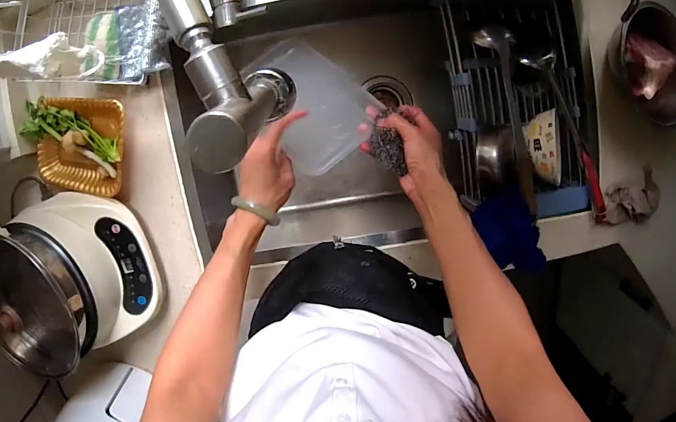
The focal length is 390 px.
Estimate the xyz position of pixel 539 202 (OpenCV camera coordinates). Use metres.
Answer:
(0.324, -0.015, 0.568)

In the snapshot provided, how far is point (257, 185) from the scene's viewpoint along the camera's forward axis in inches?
18.32

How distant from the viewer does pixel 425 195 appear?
445 millimetres

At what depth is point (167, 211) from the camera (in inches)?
21.75

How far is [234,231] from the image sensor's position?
0.455 m

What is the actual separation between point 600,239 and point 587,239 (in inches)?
1.32

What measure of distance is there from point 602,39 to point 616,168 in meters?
0.220

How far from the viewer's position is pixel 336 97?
1.761 feet

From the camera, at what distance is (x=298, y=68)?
22.07 inches

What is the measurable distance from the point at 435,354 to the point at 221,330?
0.241 metres

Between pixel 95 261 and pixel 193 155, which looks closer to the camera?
pixel 193 155

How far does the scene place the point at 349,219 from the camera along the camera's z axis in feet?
2.579

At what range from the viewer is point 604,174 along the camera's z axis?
556 millimetres

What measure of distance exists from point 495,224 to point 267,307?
1.128 feet

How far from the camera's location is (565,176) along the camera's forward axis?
601mm

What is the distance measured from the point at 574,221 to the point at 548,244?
2.60 inches

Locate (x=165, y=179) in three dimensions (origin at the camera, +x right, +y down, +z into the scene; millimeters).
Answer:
(-257, -48, 542)

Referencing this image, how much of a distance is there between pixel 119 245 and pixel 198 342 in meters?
0.243

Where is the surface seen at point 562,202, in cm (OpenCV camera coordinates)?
(37.0, -1.6, 56.6)
